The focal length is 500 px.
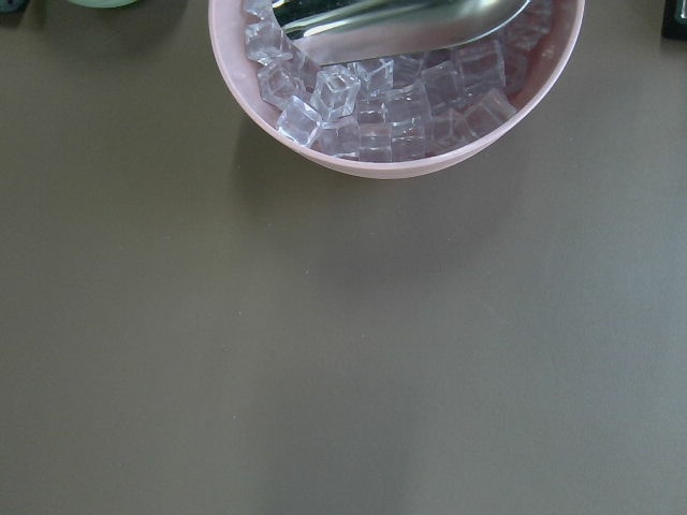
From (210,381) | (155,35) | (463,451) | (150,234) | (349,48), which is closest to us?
(349,48)

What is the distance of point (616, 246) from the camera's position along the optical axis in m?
0.321

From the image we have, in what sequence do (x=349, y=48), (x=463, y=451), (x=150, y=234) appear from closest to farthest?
(x=349, y=48), (x=463, y=451), (x=150, y=234)

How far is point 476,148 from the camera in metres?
0.247

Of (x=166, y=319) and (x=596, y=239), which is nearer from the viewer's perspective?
(x=596, y=239)

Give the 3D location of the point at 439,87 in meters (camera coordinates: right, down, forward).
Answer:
(0.056, -0.099, 0.292)

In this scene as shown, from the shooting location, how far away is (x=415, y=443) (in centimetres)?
31.6

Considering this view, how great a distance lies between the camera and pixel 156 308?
0.352 m

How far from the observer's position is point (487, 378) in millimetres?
317

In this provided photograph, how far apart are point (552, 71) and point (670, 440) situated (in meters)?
0.229

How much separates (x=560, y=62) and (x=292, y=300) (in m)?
0.214

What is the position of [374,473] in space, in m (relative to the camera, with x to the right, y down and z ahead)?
(0.019, 0.139, 0.316)

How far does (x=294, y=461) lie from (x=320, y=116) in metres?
0.220

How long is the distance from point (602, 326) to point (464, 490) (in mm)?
135

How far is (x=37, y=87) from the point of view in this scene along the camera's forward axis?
1.297 ft

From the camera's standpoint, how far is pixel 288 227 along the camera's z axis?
13.79 inches

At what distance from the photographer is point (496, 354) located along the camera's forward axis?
0.319 metres

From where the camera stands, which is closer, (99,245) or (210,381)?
(210,381)

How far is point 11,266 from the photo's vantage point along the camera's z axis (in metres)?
0.371

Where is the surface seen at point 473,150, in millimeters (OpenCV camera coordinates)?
(65, -53, 251)

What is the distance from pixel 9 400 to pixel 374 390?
10.29 inches

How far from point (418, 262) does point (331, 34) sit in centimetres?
15.2
